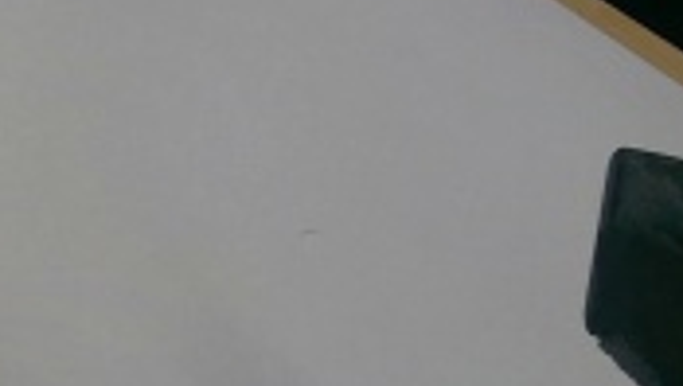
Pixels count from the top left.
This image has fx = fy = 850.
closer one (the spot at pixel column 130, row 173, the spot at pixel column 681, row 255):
spot at pixel column 681, row 255
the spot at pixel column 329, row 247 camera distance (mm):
249
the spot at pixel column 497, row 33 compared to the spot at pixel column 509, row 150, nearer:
spot at pixel column 509, row 150
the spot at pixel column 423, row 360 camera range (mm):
233
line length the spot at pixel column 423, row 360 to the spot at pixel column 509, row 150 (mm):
119
